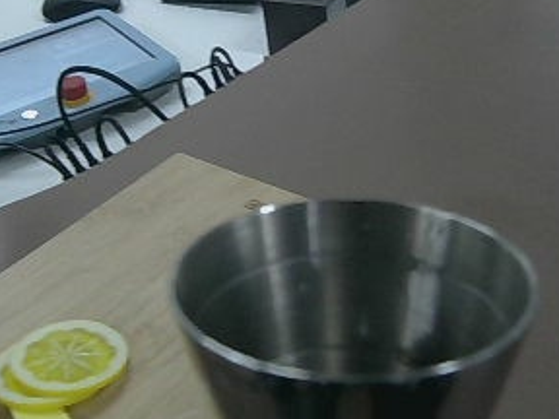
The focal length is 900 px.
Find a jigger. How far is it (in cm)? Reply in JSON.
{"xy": [356, 330], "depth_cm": 14.4}
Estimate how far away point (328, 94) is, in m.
0.65
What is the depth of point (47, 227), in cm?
52.7
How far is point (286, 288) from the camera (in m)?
0.14
